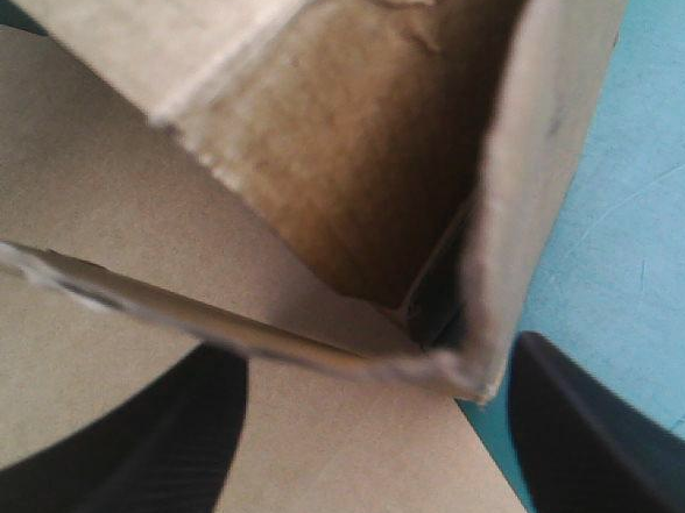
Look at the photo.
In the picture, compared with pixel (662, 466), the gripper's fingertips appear higher.
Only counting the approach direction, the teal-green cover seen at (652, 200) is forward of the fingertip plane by 116 millimeters.
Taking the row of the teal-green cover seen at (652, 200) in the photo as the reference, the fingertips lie below it.
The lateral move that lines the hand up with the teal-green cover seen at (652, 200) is 110 millimeters right.
